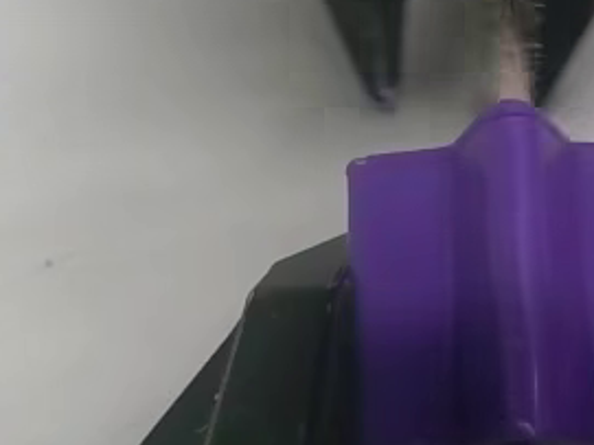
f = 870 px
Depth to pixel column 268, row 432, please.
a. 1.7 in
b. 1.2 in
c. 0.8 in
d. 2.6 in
d
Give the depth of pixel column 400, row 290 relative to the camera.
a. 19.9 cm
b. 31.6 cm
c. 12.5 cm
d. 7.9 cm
d
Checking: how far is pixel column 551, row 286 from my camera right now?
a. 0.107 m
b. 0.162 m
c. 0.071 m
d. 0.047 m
c
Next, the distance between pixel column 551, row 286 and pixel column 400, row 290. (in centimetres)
1.4 cm
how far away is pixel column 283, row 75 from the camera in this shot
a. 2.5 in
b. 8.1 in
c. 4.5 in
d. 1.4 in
c
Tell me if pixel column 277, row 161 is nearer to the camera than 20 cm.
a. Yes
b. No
a
